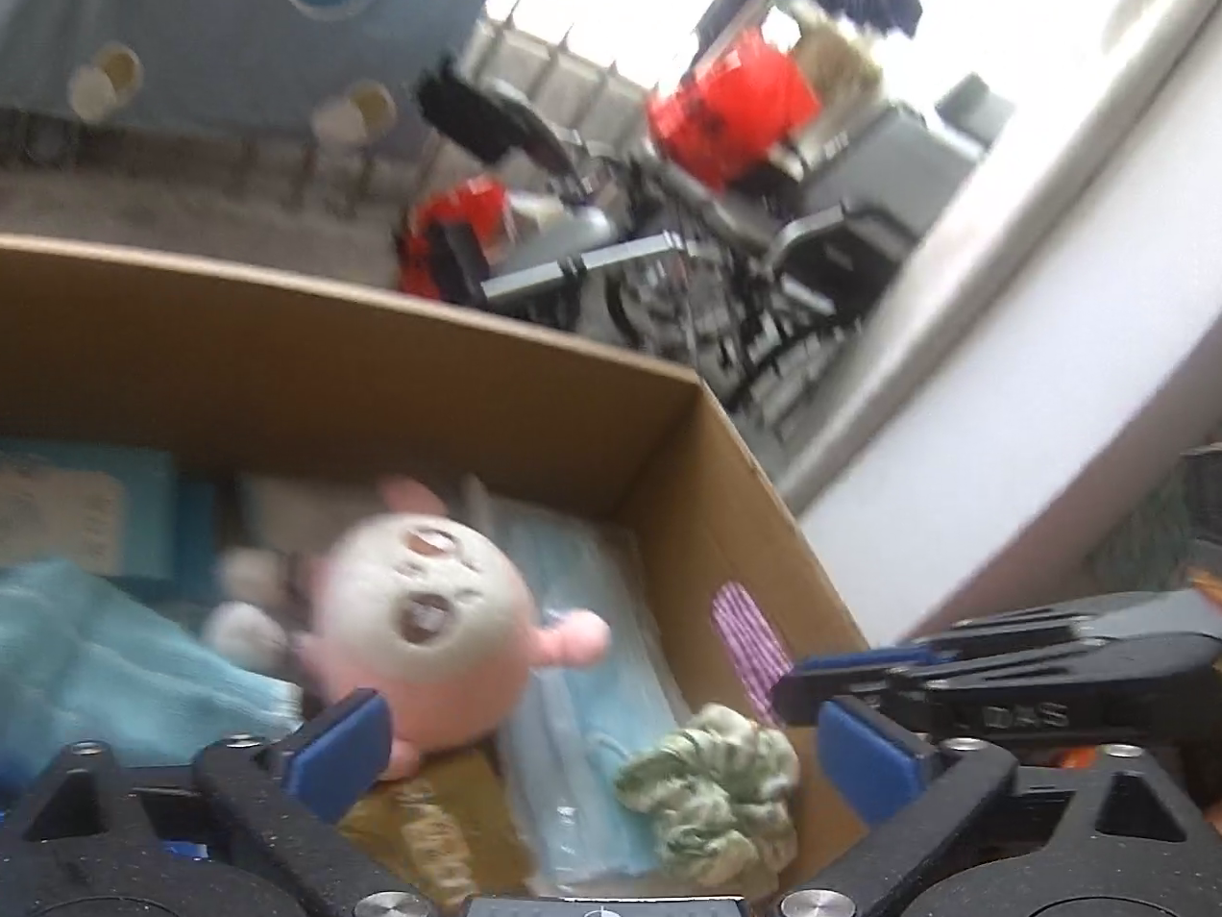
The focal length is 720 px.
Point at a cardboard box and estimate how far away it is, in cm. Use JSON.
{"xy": [216, 365], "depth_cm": 25.7}
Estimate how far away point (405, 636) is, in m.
0.233
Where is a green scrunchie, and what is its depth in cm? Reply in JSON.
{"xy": [718, 781], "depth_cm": 28.8}
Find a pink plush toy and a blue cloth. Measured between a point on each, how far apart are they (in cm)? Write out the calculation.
Pink plush toy: pixel (424, 612), depth ≈ 23.7 cm
Blue cloth: pixel (39, 660), depth ≈ 16.9 cm
Gap across the image ≈ 11.5 cm
Depth gap = 23.7 − 16.9 = 6.8 cm
Distance = √(gap across the image² + depth gap²) = √(11.5² + 6.8²) = 13.4 cm
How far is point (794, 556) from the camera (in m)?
0.330
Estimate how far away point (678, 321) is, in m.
1.162
